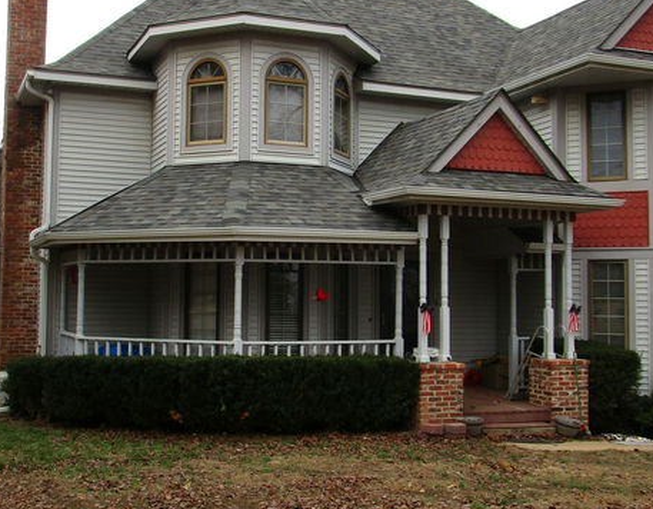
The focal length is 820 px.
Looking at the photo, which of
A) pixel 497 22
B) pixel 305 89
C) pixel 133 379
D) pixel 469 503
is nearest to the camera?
pixel 469 503

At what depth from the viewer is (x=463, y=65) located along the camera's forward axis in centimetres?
1746

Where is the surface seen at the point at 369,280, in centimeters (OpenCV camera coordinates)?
(77, 48, 1502)

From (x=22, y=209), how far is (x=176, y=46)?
14.4 feet

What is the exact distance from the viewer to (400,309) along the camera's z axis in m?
12.9

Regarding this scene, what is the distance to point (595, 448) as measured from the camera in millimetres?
12248

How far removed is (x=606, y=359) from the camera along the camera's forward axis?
13987 mm

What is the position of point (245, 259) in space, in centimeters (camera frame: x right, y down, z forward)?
(-125, 7, 1238)

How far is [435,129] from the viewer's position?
565 inches

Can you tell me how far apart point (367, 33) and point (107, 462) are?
1098cm

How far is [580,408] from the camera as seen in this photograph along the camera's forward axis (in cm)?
1339

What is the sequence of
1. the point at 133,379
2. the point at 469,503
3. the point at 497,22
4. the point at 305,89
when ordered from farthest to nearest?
1. the point at 497,22
2. the point at 305,89
3. the point at 133,379
4. the point at 469,503

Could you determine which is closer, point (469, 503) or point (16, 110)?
point (469, 503)

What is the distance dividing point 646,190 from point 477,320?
3.90m

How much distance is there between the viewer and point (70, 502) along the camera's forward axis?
787 centimetres

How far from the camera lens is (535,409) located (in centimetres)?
1323

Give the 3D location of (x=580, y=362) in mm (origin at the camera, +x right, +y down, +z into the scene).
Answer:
(4105, 1747, 13478)

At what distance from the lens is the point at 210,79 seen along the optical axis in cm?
1435

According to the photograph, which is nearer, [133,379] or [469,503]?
[469,503]

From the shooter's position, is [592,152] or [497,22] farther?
[497,22]

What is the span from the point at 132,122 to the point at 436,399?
25.2 ft

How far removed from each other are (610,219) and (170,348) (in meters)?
8.26

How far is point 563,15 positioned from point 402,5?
3.61 meters
